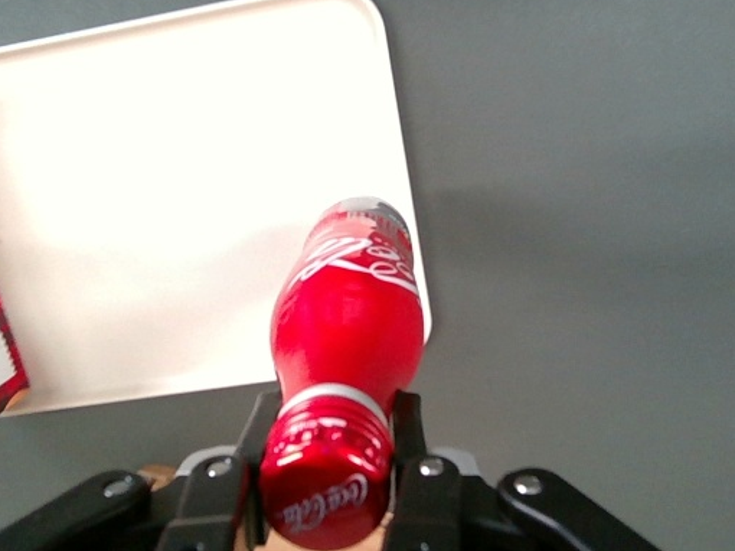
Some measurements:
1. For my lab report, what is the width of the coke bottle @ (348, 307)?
Approximately 0.036 m.
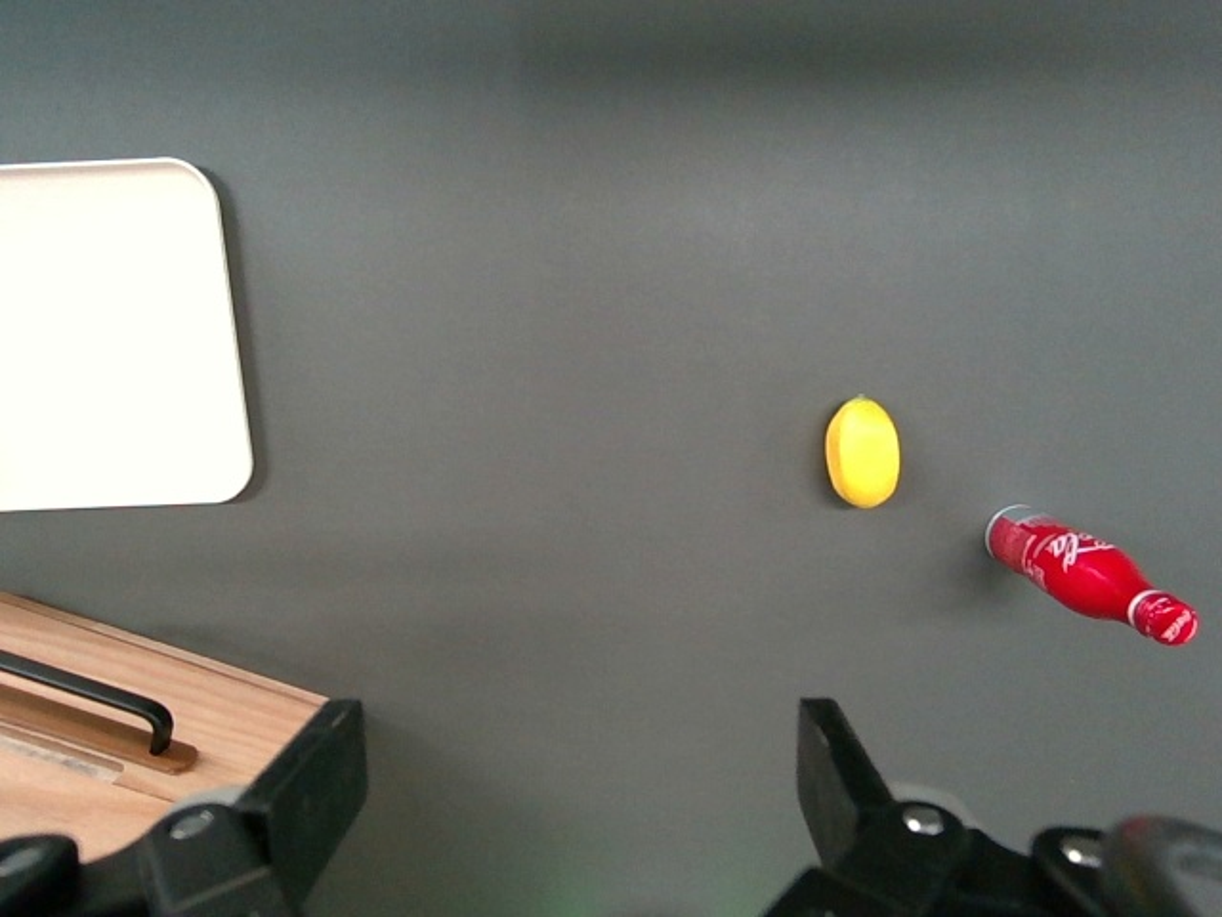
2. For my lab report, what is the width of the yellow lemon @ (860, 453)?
Approximately 0.053 m.
